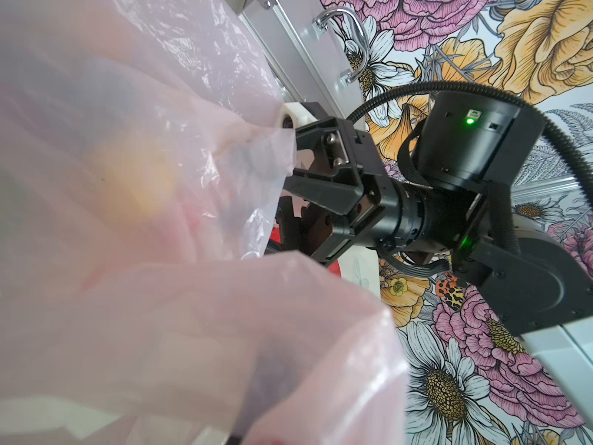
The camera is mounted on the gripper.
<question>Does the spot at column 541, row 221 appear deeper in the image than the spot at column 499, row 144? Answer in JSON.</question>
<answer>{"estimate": true}</answer>
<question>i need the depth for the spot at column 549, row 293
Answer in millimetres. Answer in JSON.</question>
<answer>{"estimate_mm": 190}</answer>
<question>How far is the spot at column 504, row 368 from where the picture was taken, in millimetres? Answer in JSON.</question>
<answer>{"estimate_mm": 683}</answer>
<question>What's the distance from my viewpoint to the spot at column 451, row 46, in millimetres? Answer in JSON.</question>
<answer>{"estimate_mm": 529}</answer>
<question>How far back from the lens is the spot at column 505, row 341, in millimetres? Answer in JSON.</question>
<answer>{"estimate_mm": 705}</answer>
